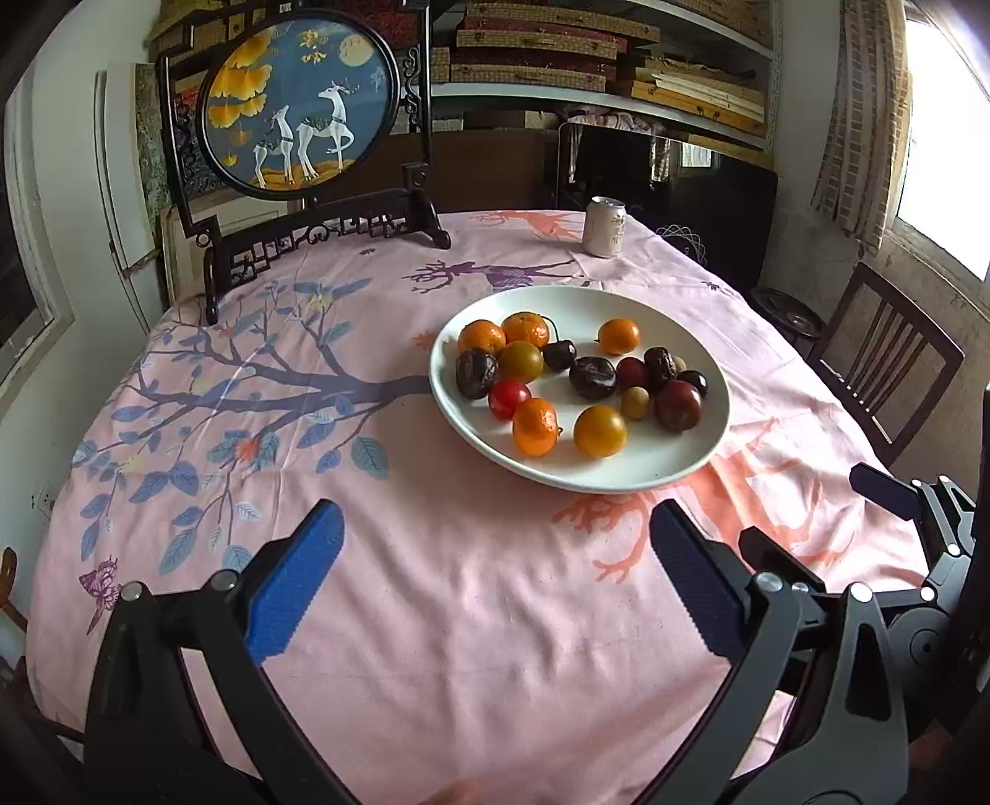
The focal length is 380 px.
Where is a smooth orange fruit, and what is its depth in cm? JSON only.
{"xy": [534, 420], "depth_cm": 24.9}
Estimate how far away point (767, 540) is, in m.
0.120
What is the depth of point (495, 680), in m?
0.159
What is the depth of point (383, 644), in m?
0.170
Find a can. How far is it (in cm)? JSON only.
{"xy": [606, 213], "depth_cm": 51.5}
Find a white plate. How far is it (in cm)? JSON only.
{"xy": [654, 457], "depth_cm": 26.6}
